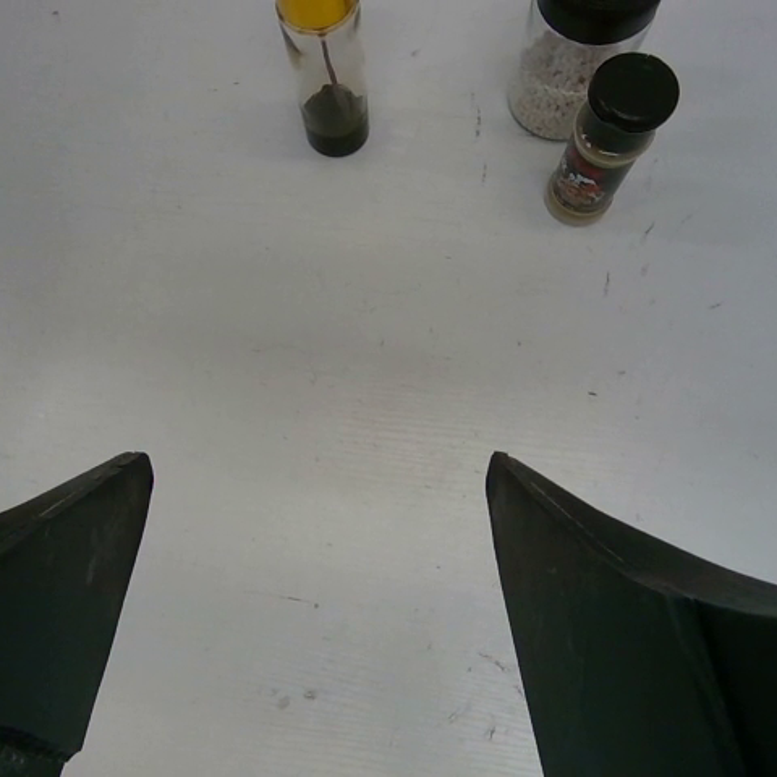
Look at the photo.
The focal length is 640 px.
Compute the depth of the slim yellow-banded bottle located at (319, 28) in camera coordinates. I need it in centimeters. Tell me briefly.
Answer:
30.7 centimetres from the camera.
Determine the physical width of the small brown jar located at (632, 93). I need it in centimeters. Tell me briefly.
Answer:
Something like 3.6 centimetres.
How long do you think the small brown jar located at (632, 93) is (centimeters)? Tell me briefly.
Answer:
Maybe 10.5 centimetres.
